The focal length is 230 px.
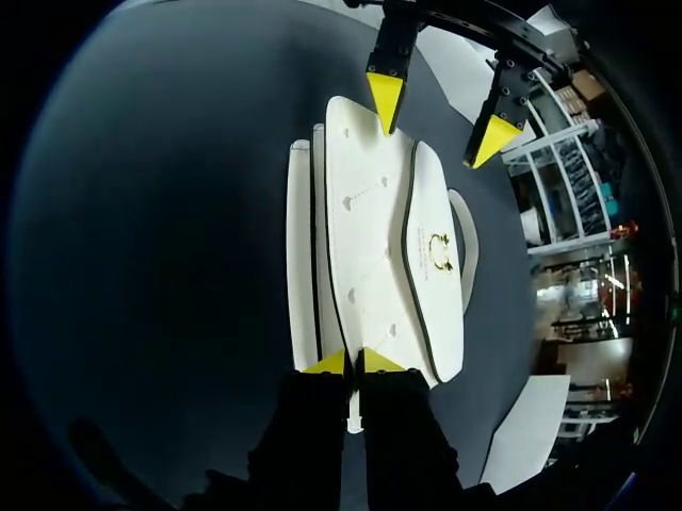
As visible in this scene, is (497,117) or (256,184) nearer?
(497,117)

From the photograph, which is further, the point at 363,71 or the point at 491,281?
the point at 491,281

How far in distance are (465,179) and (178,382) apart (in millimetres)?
429

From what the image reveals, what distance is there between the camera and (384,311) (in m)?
0.12

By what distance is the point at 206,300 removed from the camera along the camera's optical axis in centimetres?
11.3

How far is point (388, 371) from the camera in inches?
3.28

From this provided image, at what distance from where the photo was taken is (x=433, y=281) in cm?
14.1

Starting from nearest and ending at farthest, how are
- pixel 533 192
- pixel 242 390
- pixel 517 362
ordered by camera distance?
pixel 242 390 → pixel 517 362 → pixel 533 192

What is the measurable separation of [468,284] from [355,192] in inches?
8.58

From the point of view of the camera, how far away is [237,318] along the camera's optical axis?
12.2cm

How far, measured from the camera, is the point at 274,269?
0.14m

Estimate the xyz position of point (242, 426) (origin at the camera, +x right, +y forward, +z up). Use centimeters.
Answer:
(-7.4, 10.7, -10.8)

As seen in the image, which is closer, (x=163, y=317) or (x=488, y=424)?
(x=163, y=317)

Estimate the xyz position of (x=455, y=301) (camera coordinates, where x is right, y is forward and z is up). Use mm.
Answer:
(79, 161, -29)

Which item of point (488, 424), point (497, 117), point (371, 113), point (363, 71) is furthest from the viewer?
point (488, 424)

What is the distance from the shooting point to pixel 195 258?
0.11 meters

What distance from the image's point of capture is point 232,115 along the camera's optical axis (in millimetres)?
133

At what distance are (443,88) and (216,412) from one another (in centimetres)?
66.3

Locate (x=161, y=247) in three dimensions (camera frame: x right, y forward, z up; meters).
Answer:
(-0.117, 0.100, 0.010)

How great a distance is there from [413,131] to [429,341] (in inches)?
10.53

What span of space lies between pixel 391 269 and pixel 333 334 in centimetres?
4.9

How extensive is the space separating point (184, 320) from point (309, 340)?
8.0 cm

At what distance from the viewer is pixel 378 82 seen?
0.313 ft
